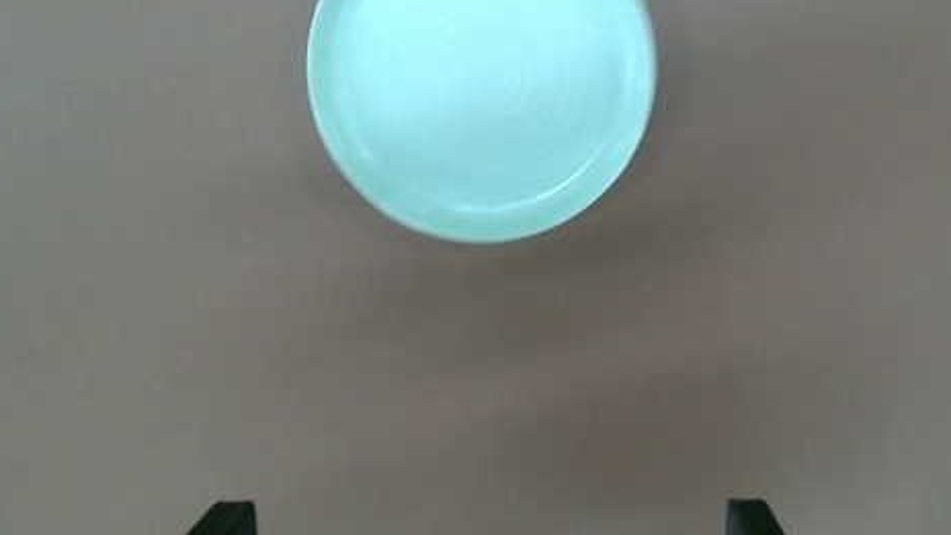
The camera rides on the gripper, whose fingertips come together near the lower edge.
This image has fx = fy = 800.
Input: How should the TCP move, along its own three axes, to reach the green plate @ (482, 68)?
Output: 2.3 centimeters left, 11.9 centimeters up, 27.8 centimeters forward
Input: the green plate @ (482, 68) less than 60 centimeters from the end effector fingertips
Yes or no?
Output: Yes
